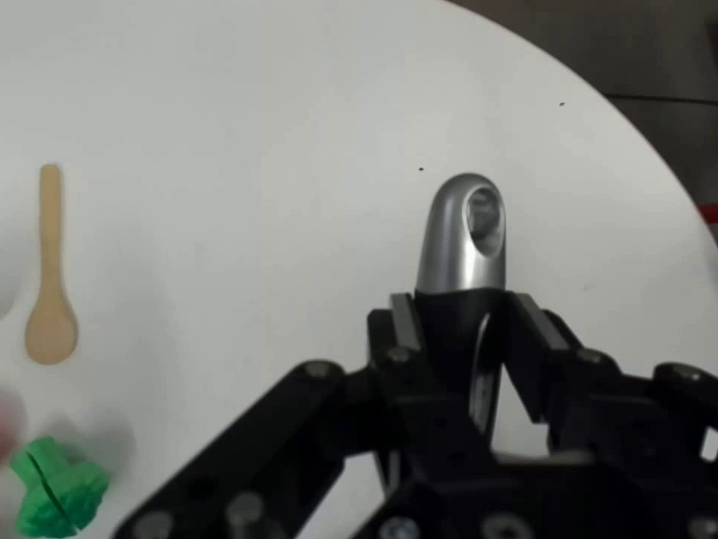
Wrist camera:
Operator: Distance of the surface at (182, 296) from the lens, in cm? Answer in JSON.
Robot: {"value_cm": 37.9}
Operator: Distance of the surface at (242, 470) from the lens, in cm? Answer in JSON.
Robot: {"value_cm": 8.9}
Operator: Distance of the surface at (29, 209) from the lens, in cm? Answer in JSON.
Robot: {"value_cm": 35.4}
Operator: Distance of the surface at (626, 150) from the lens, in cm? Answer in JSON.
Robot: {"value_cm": 46.1}
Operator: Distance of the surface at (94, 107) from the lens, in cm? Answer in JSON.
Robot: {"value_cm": 36.3}
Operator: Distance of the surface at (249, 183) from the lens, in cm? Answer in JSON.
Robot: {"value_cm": 38.7}
